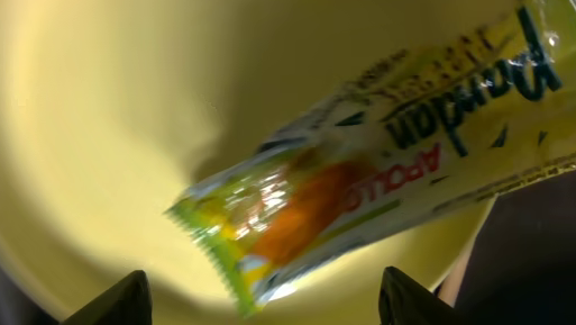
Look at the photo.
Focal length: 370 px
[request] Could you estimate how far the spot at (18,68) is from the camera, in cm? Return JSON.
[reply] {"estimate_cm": 13}
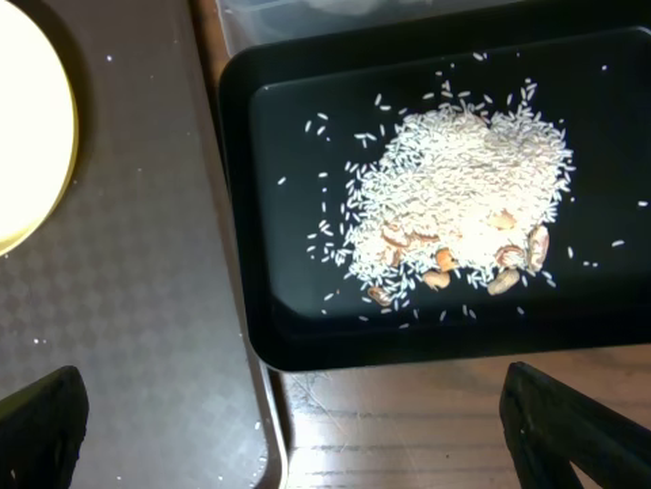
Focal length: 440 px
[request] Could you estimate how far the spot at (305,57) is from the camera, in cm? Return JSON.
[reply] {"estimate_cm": 26}
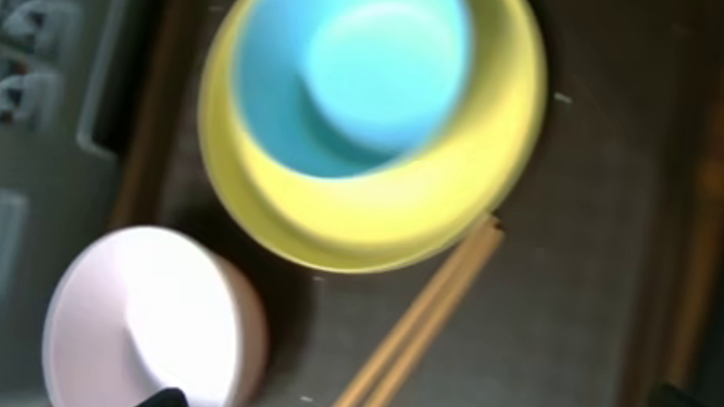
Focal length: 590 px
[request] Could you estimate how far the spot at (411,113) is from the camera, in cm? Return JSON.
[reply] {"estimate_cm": 31}
